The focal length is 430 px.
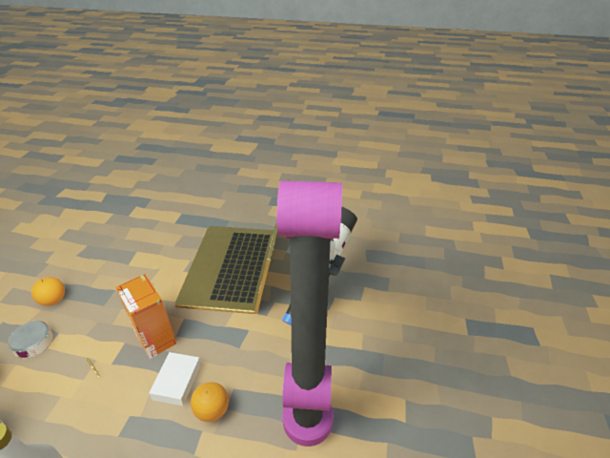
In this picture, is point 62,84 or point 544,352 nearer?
point 544,352

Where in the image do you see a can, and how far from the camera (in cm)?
(30, 339), 97.6 cm

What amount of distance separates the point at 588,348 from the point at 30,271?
1442mm

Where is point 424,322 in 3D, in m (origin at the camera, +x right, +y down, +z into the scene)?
(0.293, 0.230, 1.048)

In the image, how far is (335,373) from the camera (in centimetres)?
94.5

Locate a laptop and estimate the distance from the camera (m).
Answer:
(229, 270), 1.170 m

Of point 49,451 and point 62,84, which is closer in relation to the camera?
point 49,451

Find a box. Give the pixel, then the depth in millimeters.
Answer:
[175,379], 905 millimeters

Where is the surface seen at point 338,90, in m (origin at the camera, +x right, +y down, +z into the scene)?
(0.169, -0.692, 2.138)

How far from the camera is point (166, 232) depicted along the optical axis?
4.308 feet

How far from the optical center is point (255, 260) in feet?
3.933

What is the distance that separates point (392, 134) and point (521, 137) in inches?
20.73

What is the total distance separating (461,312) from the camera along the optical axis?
1.072 m

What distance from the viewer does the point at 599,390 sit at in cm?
91.1

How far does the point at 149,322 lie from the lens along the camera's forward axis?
2.997 feet

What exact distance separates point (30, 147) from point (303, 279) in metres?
1.603

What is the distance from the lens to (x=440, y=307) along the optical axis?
108.4 cm

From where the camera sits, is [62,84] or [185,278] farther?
[62,84]

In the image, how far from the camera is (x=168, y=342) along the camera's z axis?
0.983 m

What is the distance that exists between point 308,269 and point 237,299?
53.1 cm
